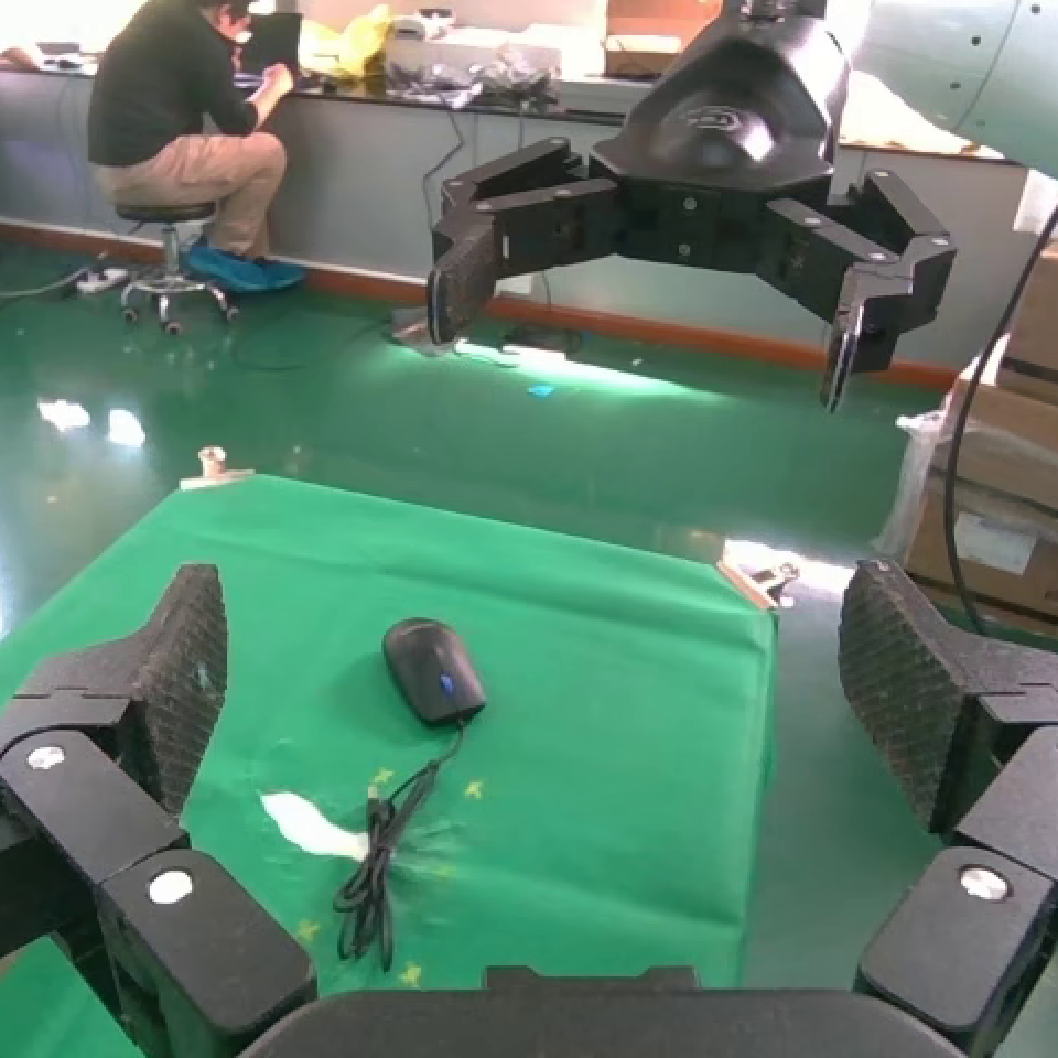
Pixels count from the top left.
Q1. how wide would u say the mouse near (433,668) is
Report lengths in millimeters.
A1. That'd be about 59mm.

